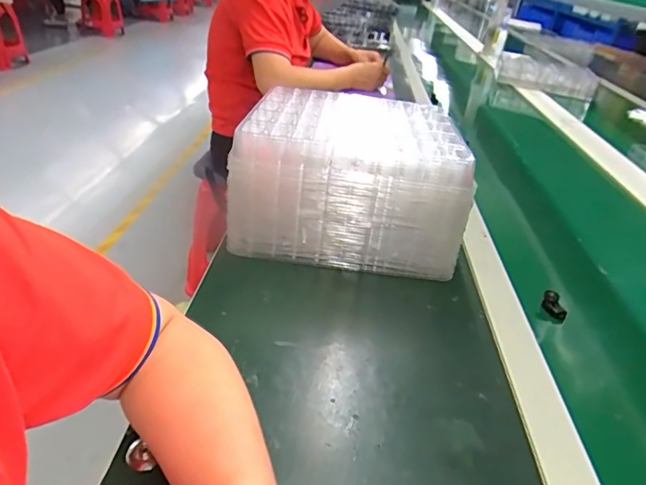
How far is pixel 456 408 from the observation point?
0.40m

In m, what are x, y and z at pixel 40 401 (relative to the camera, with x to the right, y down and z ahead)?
(-0.149, 0.084, 0.257)

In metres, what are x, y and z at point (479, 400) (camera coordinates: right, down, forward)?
(0.132, 0.133, 0.410)

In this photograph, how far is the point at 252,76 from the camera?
1.14m

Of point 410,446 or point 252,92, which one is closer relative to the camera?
point 410,446

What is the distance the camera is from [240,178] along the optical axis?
524 mm

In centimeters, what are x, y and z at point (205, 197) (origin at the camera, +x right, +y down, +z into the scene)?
(-36.5, -13.8, 151.2)

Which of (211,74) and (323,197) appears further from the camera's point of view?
(211,74)

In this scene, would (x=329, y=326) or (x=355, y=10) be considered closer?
(x=329, y=326)

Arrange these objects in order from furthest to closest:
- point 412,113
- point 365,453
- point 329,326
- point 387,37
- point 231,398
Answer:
point 387,37
point 412,113
point 329,326
point 365,453
point 231,398

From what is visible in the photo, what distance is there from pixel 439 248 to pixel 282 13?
81.5 cm

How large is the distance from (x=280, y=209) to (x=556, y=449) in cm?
33.5

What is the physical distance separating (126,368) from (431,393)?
0.802 feet

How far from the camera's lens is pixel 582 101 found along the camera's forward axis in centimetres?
156.2

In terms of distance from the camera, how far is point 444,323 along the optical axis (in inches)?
19.83

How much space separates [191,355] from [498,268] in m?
0.42

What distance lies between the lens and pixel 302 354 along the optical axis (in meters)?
0.44

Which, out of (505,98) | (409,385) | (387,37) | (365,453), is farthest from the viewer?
(387,37)

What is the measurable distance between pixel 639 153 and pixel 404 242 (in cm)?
94.5

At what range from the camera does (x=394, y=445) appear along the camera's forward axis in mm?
364

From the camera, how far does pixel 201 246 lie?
154.9cm

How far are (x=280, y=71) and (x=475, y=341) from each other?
822 mm

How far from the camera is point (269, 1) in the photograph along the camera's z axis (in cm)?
110.1
